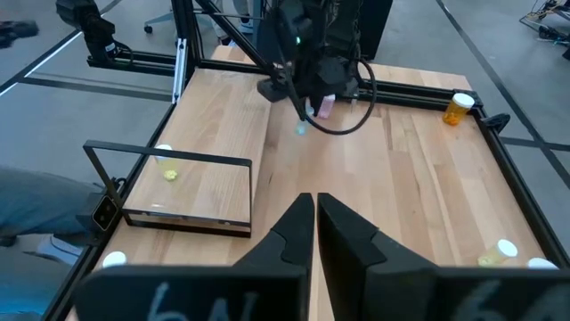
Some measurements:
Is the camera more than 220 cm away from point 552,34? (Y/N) Y
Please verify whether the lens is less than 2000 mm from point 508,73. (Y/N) N
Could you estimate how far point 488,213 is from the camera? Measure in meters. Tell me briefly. Along the camera's viewing axis, point 488,213 is 0.536 m out.
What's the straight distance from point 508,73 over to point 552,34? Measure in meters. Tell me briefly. The estimated distance from point 552,34 to point 508,73 is 1.254 m.
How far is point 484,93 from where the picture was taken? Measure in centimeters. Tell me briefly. The distance from the camera to point 484,93 is 253.5 cm.
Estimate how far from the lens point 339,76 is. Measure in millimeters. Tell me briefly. Point 339,76 sits 451 mm from the camera.
